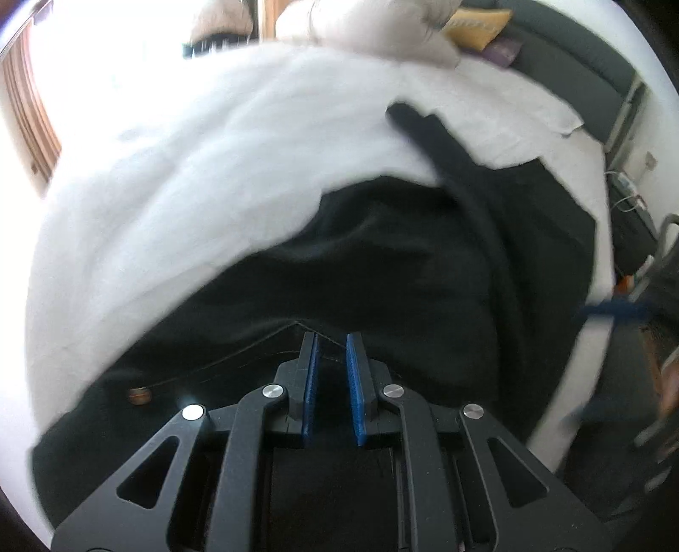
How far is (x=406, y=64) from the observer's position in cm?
69.0

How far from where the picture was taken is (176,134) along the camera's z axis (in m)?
0.298

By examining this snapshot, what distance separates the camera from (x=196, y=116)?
1.094 ft

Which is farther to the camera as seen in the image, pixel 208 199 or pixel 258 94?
pixel 258 94

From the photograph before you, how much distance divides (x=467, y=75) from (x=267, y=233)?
1157 millimetres

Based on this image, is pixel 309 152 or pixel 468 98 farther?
pixel 468 98

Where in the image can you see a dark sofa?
(564, 59)

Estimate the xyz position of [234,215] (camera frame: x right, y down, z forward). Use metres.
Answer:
(-0.087, -0.051, 0.213)

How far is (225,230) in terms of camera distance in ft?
0.666

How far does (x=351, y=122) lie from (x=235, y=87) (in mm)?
308

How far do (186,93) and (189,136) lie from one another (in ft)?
0.972

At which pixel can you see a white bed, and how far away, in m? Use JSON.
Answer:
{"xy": [178, 204], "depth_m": 0.217}

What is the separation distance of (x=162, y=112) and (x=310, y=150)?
367 mm

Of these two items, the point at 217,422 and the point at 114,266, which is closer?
the point at 217,422

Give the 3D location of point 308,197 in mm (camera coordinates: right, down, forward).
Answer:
(-24, -71, 233)

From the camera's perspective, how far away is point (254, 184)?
238 millimetres

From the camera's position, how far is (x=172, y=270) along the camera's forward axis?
17.7cm

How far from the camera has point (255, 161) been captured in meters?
0.260

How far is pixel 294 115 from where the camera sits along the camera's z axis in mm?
336
